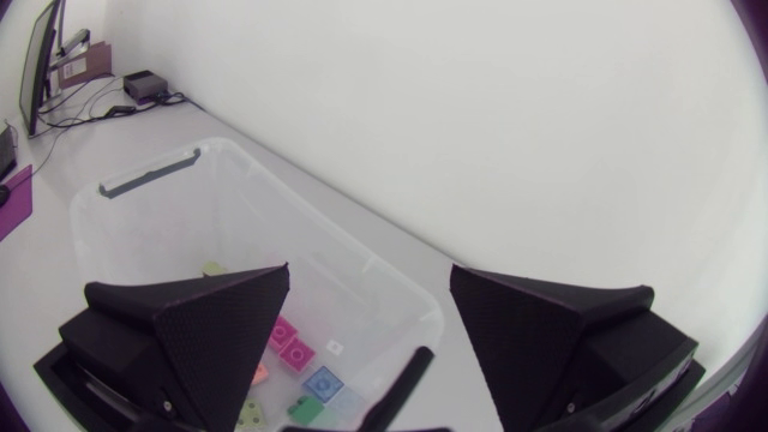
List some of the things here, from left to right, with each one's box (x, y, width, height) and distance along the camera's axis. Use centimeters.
- green plastic block: [202, 262, 26, 14]; 28.7 cm
- green plastic block: [236, 398, 30, 30]; 19.7 cm
- pink plastic block: [269, 316, 29, 36]; 27.0 cm
- pink plastic block: [280, 337, 36, 35]; 26.0 cm
- green plastic block: [288, 396, 36, 30]; 20.2 cm

